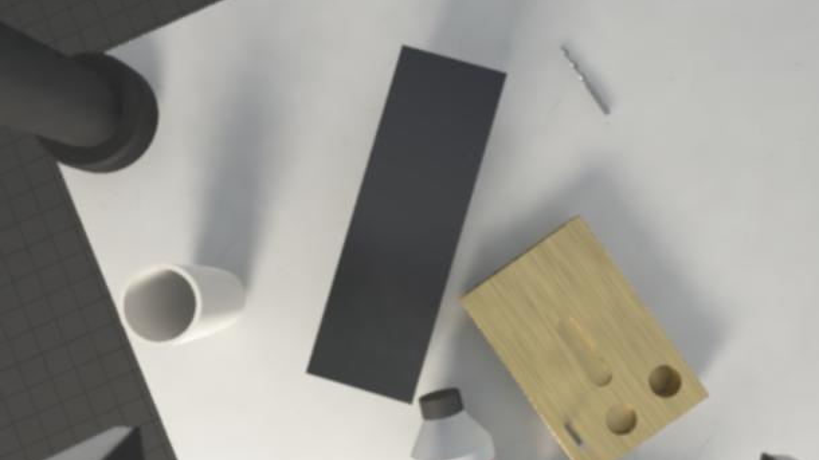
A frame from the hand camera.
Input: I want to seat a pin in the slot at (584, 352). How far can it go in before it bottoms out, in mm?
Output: 4 mm
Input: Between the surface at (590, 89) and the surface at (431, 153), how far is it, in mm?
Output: 158 mm
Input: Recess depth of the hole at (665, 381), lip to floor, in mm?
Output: 21 mm
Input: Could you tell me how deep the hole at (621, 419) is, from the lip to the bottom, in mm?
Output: 9 mm
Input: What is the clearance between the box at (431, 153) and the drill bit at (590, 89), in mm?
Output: 69 mm
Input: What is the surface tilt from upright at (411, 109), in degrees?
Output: 90 degrees
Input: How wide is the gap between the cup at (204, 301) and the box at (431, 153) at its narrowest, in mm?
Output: 73 mm
